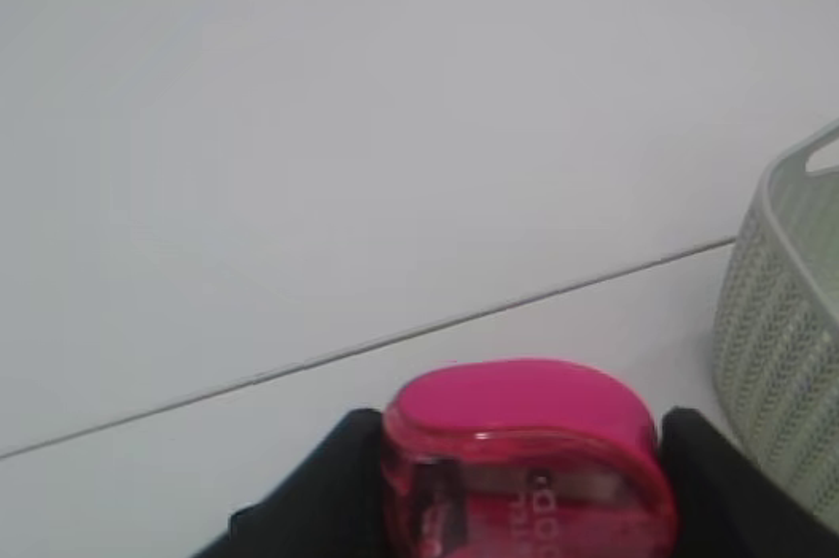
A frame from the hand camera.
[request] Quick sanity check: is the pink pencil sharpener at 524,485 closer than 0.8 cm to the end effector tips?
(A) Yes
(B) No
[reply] B
